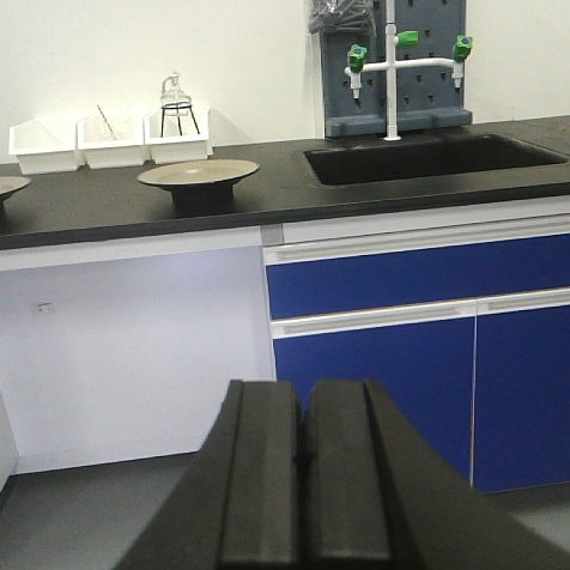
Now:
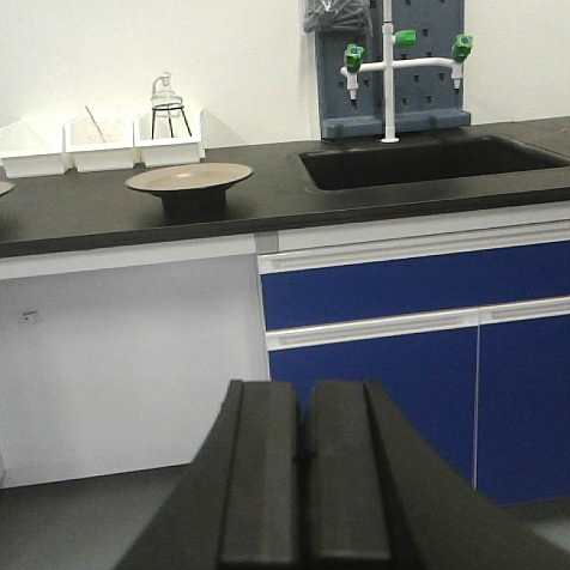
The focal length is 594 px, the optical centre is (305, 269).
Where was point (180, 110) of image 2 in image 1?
[188, 109]
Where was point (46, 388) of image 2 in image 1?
[58, 377]
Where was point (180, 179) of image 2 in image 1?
[189, 174]
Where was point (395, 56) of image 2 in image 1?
[398, 57]
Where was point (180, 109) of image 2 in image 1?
[188, 108]
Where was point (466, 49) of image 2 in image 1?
[466, 50]
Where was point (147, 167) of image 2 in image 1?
[157, 163]
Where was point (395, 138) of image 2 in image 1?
[398, 136]
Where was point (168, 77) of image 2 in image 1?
[177, 77]
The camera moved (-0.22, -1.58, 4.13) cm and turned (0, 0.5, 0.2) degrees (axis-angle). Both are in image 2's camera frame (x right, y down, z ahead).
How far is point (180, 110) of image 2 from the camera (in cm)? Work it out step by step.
Match in image 1: (188, 109)
Lens distortion: small
Without the rotation = (188, 109) rotated by (0, -0.5, -0.2) degrees = (182, 109)
Disparity in x = 182 - 180 = 2 px, too small to triangulate
Depth by eye: about 146.5 cm
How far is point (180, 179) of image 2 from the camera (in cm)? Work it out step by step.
Match in image 1: (189, 174)
Lens distortion: small
Without the rotation = (189, 174) rotated by (0, -0.5, -0.2) degrees = (183, 174)
Disparity in y = 174 - 179 = -5 px, too small to triangulate
Depth by eye: about 110.7 cm
